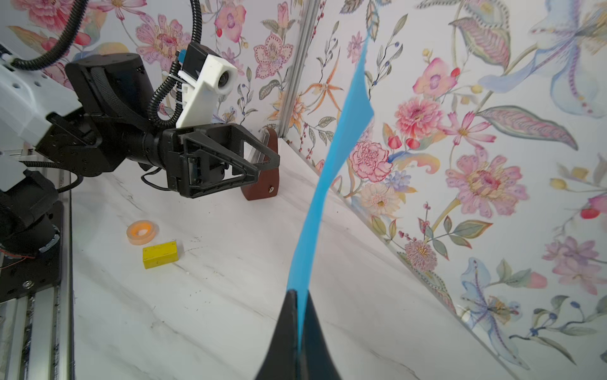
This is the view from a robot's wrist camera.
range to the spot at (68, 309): 356mm.
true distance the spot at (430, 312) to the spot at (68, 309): 755mm.
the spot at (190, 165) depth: 220mm.
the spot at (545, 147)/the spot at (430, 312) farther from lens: The spot at (430, 312).
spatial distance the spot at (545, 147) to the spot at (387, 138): 325mm.
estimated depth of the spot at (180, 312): 395mm.
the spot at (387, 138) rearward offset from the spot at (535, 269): 202mm.
